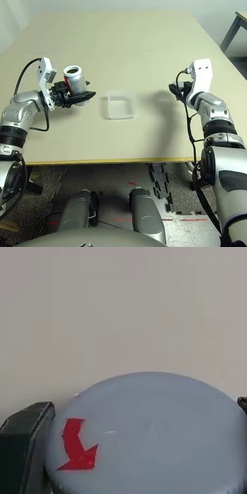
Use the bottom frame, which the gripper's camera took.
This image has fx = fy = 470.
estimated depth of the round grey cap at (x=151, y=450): 103 mm.
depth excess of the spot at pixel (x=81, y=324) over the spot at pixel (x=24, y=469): 121 mm.
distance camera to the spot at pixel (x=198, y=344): 206 mm.
